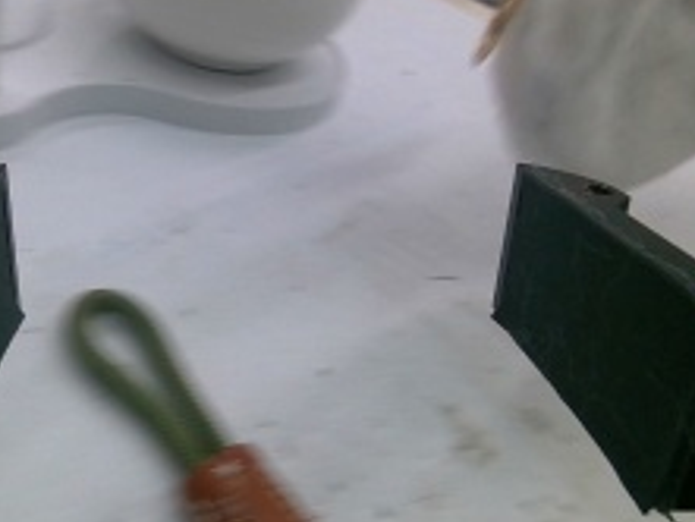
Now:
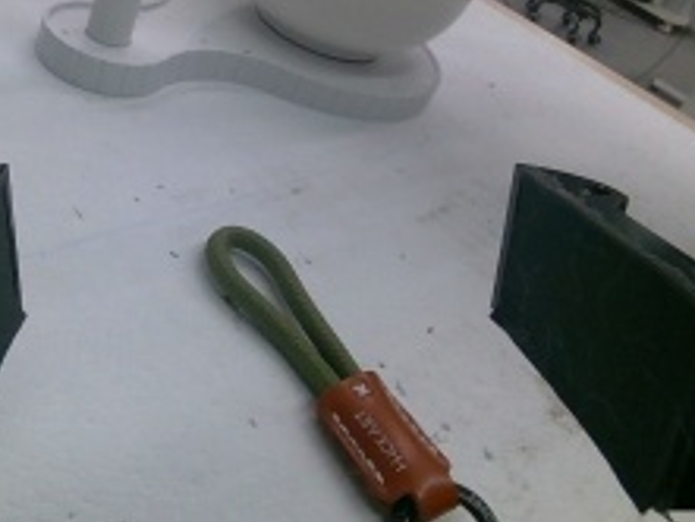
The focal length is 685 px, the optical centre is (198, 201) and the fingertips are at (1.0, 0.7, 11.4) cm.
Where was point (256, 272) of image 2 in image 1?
[126, 338]
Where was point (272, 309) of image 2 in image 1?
[140, 383]
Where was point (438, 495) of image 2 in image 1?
out of view
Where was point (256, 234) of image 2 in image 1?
[126, 293]
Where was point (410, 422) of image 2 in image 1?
[280, 500]
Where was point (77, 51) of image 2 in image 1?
out of view
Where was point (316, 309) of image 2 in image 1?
[191, 374]
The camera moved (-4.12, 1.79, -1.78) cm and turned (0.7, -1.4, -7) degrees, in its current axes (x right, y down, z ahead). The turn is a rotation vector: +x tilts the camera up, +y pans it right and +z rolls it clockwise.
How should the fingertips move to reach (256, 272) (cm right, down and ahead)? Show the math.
Same point in image 1: (126, 338)
Lens distortion: small
With the camera's turn undone = (126, 338) rotated by (-0.7, 1.4, 7) degrees = (126, 338)
Disparity in x = 126 - 256 = -130 px
Pixels from centre = 126 - 198 = -72 px
Depth = (focal length * move right - pixels from centre * move ahead) / disparity = (685 * (-4.12) - (-72) * (-1.78)) / (-130) = (-2822.2 - 128.16) / (-130) = -2950.36 / (-130) = 22.7 cm
Right of the camera = (x - centre x) * depth / focal length = (256 - 198) * 22.7 / 685 = 1.9 cm
Down from the camera = (y - centre y) * depth / focal length = (272 - 201) * 22.7 / 685 = 2.4 cm
From the fingertips = (right, down, depth) - fingertips = (1.9, 2.4, 22.7) - (1.0, 0.7, 11.4) = (0.9, 1.7, 11.3) cm
Would the fingertips close on that exact spot? no
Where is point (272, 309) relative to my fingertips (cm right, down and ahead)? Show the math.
Same point in image 1: (140, 383)
Lens distortion: small
With the camera's turn undone = (140, 383) rotated by (-0.7, 1.4, 7) degrees = (134, 384)
Disparity in x = 134 - 272 = -138 px
Pixels from centre = 134 - 198 = -64 px
Depth = (focal length * move right - pixels from centre * move ahead) / disparity = (685 * (-4.12) - (-64) * (-1.78)) / (-138) = (-2822.2 - 113.92) / (-138) = -2936.12 / (-138) = 21.3 cm
Right of the camera = (x - centre x) * depth / focal length = (272 - 198) * 21.3 / 685 = 2.3 cm
Down from the camera = (y - centre y) * depth / focal length = (309 - 201) * 21.3 / 685 = 3.4 cm
From the fingertips = (right, down, depth) - fingertips = (2.3, 3.4, 21.3) - (1.0, 0.7, 11.4) = (1.3, 2.7, 9.9) cm
Would the fingertips close on that exact spot? no
